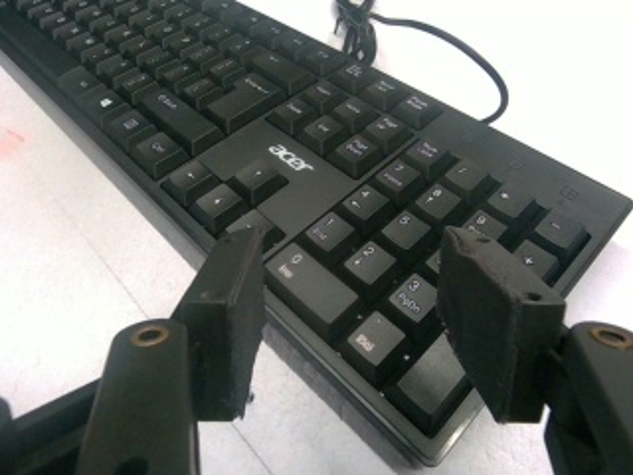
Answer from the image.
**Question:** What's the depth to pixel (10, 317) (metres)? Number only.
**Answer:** 0.156

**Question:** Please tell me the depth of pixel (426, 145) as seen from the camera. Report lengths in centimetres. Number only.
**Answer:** 18.1

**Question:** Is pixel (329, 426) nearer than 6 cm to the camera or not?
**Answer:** no

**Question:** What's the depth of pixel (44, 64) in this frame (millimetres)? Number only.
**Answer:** 233

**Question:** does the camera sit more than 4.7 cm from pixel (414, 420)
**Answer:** yes

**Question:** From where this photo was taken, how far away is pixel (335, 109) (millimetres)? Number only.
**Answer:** 194

